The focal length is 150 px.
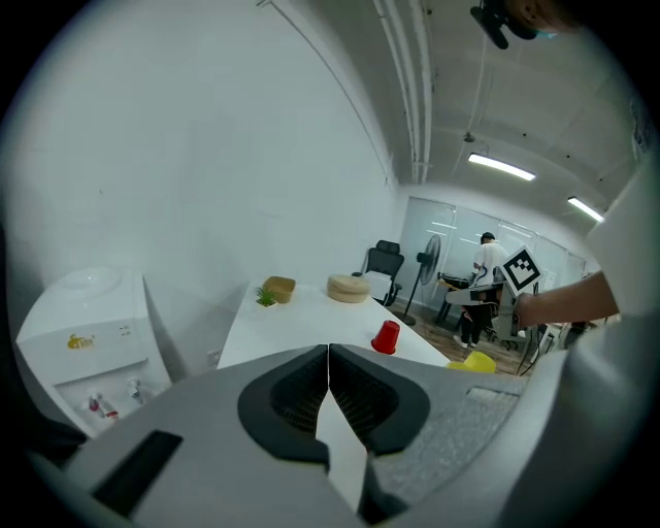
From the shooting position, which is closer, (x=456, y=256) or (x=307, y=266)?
(x=307, y=266)

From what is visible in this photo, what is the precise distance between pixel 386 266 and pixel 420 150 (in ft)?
7.043

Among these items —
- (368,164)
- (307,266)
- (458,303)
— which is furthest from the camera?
(368,164)

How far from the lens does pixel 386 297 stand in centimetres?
180.1

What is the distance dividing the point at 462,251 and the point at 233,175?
4013 millimetres

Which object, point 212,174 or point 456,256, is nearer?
point 212,174

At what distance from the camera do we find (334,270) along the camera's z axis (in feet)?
5.006

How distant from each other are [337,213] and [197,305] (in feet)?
3.760

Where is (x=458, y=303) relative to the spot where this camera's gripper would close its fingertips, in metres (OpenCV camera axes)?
(0.241, 0.021, 0.137)

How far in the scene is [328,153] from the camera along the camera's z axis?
938 millimetres

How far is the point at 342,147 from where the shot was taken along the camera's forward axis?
3.468ft

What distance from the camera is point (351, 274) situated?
1999mm

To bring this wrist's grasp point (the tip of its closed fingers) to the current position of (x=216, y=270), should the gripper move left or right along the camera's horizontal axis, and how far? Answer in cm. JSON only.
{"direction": "left", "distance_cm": 47.1}

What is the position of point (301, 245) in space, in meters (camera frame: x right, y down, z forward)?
(-0.183, -0.125, 0.990)

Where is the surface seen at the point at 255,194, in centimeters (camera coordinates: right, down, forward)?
(-32.8, -31.2, 61.1)

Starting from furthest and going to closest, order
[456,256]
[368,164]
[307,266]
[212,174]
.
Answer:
[456,256] → [368,164] → [307,266] → [212,174]

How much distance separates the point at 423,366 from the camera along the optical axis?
0.213 feet

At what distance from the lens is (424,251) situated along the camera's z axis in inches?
126.47

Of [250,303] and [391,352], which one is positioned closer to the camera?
[391,352]

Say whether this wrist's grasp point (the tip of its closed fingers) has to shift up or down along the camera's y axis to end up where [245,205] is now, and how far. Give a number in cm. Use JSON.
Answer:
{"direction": "up", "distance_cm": 30.8}

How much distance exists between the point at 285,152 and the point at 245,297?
70.3cm

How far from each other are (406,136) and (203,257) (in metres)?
3.756

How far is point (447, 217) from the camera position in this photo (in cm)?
293.3

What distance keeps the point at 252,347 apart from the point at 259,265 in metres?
0.499

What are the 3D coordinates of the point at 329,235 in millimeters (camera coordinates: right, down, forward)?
(-4, -243, 1258)

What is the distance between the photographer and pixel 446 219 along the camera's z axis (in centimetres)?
294.8

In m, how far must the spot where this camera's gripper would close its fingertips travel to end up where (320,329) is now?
0.371
